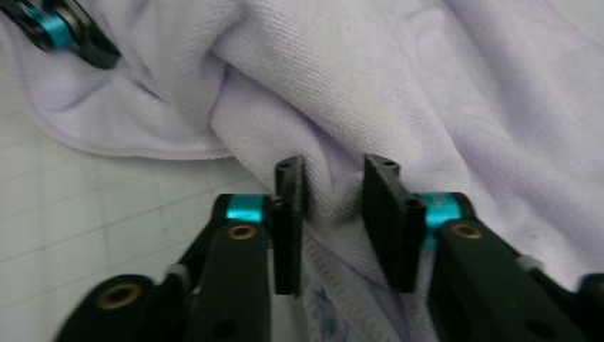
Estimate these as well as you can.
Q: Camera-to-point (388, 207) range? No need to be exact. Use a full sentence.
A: The distance between the lens and point (388, 207) is 3 inches.
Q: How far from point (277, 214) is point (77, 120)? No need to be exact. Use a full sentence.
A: In the real scene, point (77, 120) and point (277, 214) are separated by 5 inches, point to point.
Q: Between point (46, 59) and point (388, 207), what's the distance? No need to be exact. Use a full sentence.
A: As the crow flies, point (46, 59) to point (388, 207) is 7 inches.
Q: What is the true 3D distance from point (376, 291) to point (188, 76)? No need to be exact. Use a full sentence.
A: distance from point (376, 291) to point (188, 76) is roughly 4 inches
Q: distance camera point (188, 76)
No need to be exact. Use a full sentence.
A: The range from the camera to point (188, 76) is 4 inches.
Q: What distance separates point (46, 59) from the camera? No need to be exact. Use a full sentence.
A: From the viewpoint of this photo, point (46, 59) is 6 inches away.
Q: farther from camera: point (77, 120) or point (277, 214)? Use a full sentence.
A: Of point (77, 120) and point (277, 214), the one farther from the camera is point (77, 120).
